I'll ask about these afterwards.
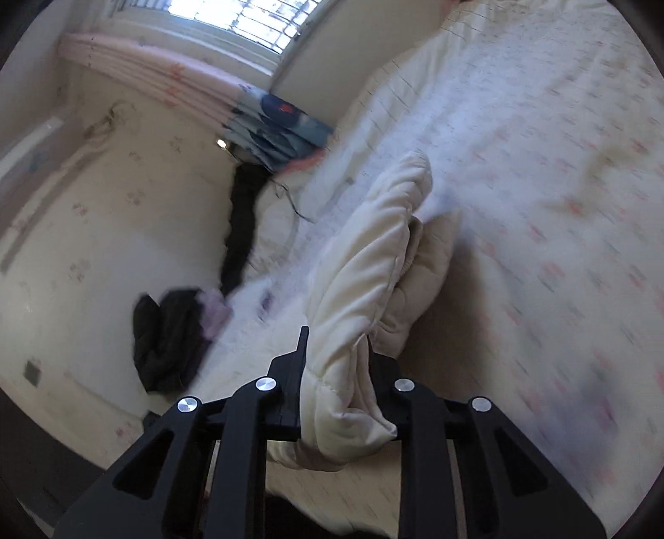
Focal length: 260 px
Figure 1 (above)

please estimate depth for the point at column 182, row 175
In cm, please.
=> Around 129.2 centimetres.
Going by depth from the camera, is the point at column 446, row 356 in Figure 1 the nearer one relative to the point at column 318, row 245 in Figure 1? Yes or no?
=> Yes.
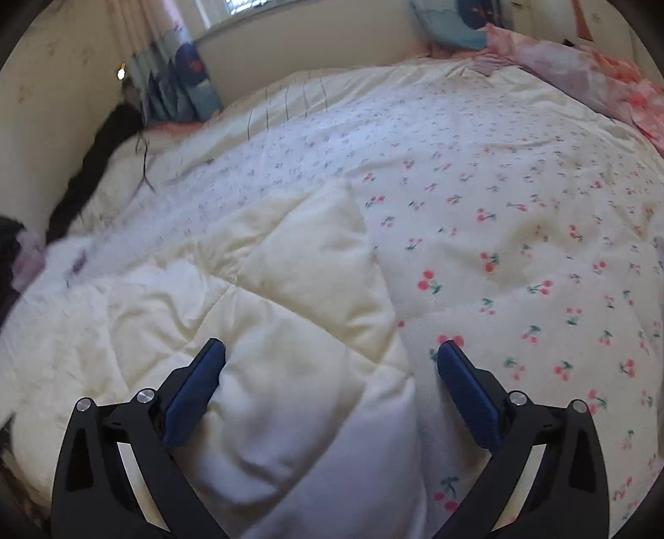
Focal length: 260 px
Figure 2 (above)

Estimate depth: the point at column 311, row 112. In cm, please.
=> Around 54.0 centimetres.
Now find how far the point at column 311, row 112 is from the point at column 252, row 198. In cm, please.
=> Around 37.6 centimetres.
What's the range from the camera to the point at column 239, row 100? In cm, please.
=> Around 78.6 centimetres.
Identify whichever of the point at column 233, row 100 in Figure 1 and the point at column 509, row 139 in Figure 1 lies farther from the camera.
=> The point at column 233, row 100 in Figure 1.
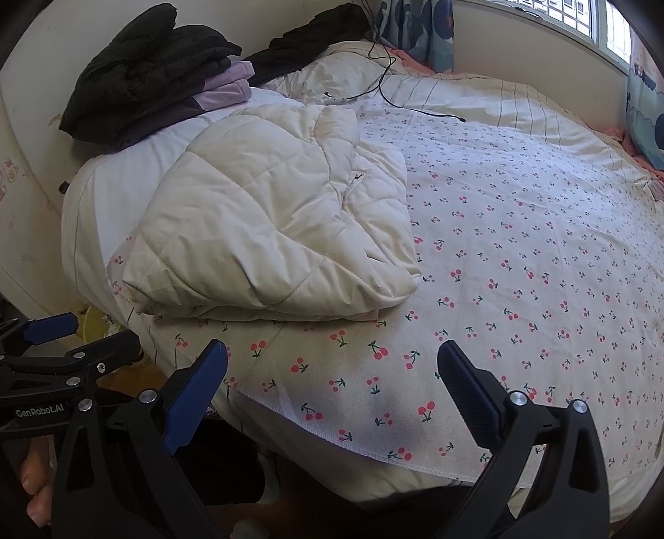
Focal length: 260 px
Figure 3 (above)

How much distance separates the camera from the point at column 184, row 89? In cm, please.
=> Around 35.2 centimetres.
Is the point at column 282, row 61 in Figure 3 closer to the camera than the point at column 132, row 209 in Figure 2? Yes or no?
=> No.
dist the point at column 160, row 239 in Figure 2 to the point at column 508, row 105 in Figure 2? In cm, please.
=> Around 65.5 centimetres.
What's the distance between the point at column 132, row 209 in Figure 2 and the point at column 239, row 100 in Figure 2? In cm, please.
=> Around 57.9 centimetres.
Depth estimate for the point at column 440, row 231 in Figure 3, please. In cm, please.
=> Around 30.2 centimetres.
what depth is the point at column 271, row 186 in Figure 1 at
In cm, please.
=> Around 107.7 centimetres.
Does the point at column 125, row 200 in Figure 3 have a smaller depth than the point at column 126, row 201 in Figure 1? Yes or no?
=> Yes.
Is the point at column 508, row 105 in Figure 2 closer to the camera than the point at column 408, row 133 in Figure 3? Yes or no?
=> Yes.
